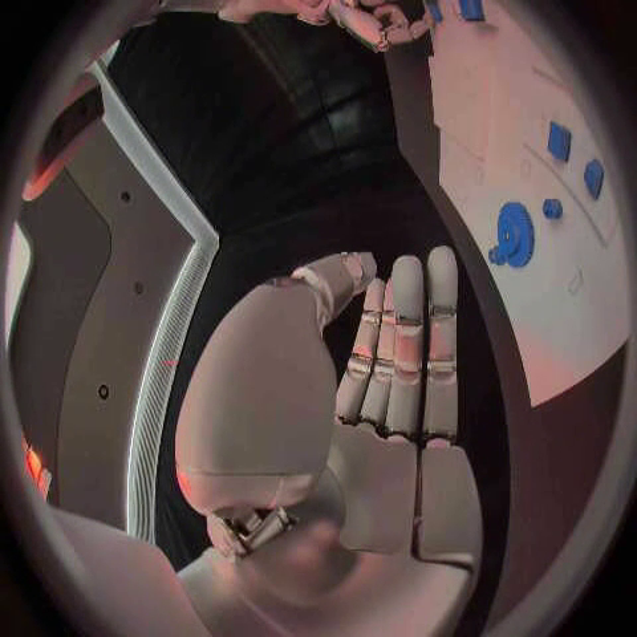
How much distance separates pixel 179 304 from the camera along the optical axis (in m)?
1.257
